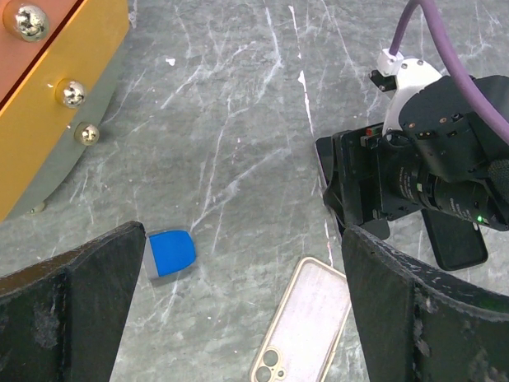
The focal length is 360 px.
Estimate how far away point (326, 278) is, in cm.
41.7
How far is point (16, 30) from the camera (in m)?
0.20
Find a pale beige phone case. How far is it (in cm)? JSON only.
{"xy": [296, 351], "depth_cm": 38.6}
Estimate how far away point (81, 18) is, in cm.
26.0
